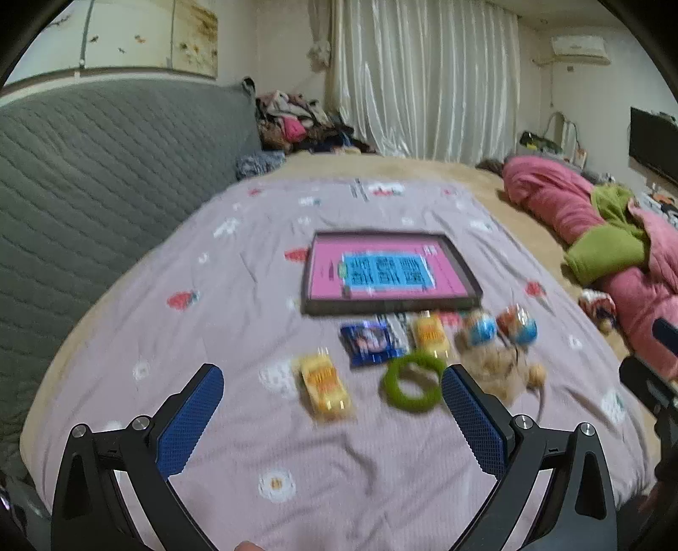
Query: Where along the depth axis is the pink bedspread at (537, 184), counting from the camera in centimeters? Answer in a sentence.
Result: From the lens, the pink bedspread at (537, 184) is about 72.5 cm away.
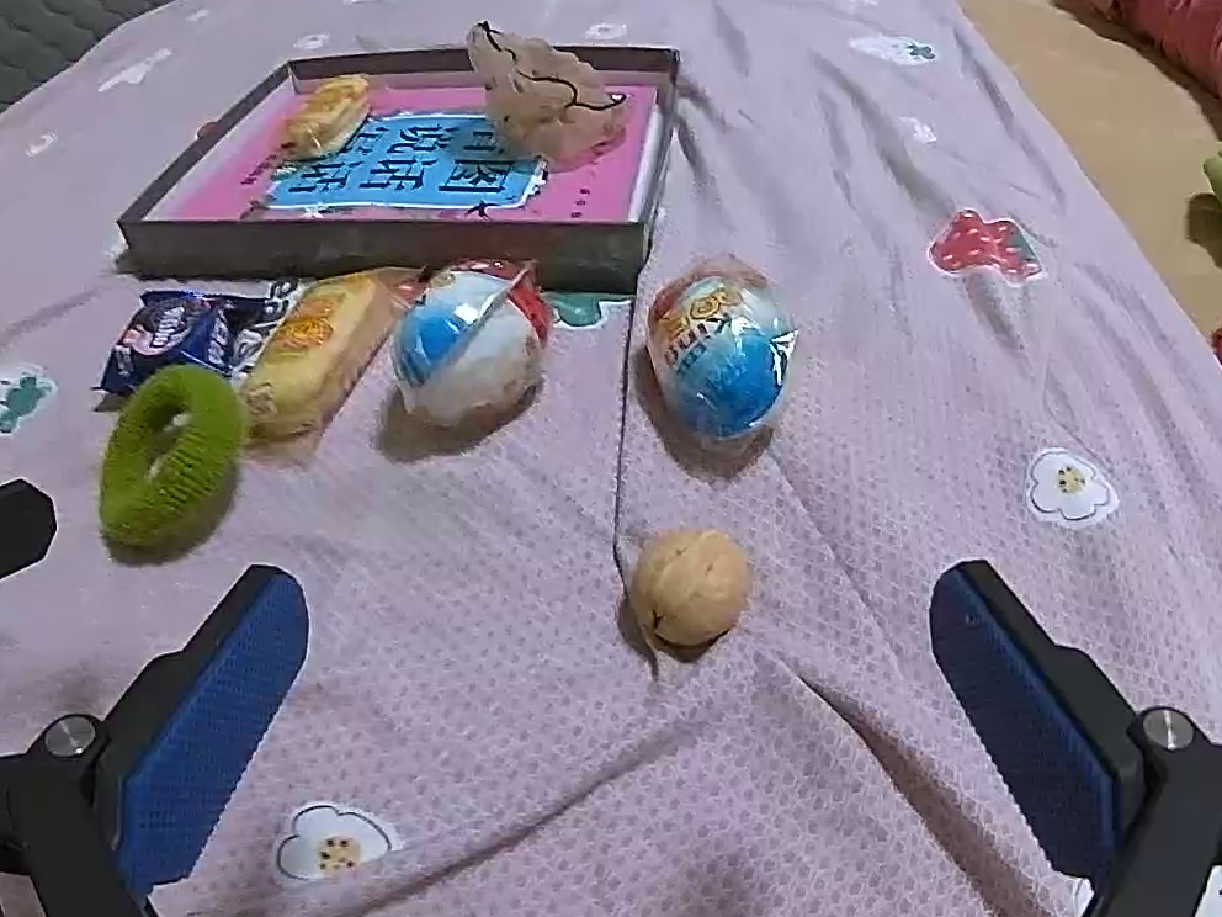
Query: Where along the depth axis is the green scrunchie, counting from the camera in centimeters? Answer in a sentence.
Result: From the lens, the green scrunchie is about 20.8 cm away.
